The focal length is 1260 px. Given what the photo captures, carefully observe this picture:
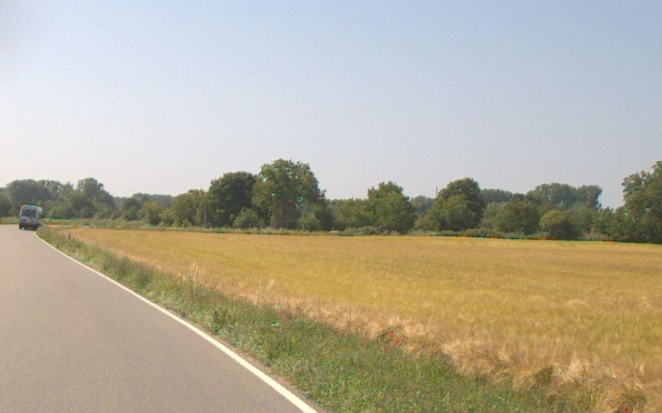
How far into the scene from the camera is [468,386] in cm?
1286

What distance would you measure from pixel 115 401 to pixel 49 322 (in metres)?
10.1

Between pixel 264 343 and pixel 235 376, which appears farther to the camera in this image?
pixel 264 343

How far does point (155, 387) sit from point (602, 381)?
14.4 feet

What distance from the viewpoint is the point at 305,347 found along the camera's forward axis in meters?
15.3

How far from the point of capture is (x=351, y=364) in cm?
1323

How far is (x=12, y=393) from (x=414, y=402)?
4.13 m

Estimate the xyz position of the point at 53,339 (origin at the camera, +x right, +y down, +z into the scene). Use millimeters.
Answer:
(-4021, 1849, 18032)

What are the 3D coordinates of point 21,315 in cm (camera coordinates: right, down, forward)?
(-573, 193, 2296)

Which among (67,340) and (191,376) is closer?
(191,376)

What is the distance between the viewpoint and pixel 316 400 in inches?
472

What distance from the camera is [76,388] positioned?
40.9ft

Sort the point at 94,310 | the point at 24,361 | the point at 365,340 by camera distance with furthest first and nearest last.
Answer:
the point at 94,310 > the point at 365,340 > the point at 24,361

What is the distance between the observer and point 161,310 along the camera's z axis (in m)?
25.7

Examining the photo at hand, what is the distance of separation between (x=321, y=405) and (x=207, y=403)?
1.08 metres

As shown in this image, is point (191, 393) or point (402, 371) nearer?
point (191, 393)

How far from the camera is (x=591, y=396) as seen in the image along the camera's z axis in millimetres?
11200

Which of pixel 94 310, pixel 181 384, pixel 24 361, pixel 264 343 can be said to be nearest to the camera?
pixel 181 384

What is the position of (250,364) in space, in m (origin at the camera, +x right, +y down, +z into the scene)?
(-0.98, 1.84, 15.31)

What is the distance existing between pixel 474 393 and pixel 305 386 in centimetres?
179

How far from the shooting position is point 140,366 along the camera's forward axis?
48.6ft

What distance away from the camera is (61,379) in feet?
43.4

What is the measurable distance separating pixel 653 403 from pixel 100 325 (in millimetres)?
12504
